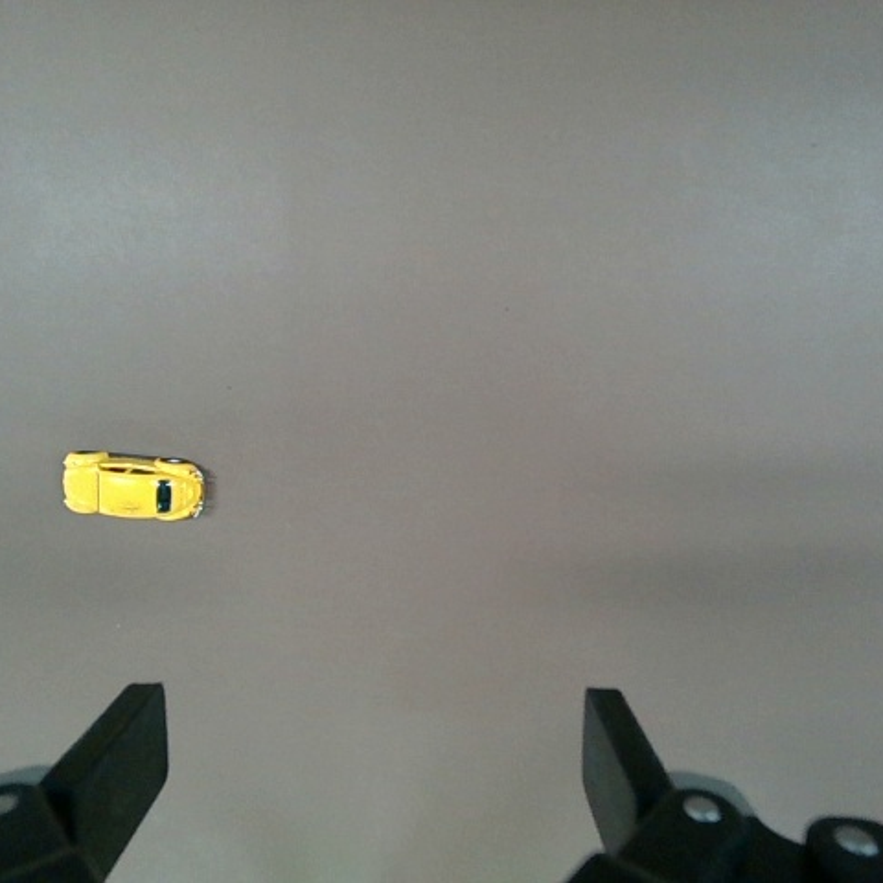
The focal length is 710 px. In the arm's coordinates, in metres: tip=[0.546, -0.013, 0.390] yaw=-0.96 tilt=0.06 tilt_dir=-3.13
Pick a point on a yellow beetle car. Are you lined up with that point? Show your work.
Yellow beetle car: pixel (122, 486)
Going straight down, the gripper lands at: (425, 439)
Error right in the picture ≈ -0.223 m
Error up in the picture ≈ -0.028 m
Picture right, in the arm's axes = (cos(yaw), sin(yaw)) = (cos(-0.96), sin(-0.96)) = (0.574, -0.819)
Picture up, in the arm's axes = (-sin(yaw), cos(yaw)) = (0.819, 0.574)
Move = error right × picture right + error up × picture up = -0.223 × (0.574, -0.819) + (-0.028) × (0.819, 0.574) = (-0.151, 0.167) m
Target = tip + move = (0.546, -0.013) + (-0.151, 0.167) = (0.395, 0.154) m
Distance to move = √((-0.151)² + 0.167²) = 0.225 m
Lined up (within 0.02 m)? 0.225 ≥ 0.02, so no
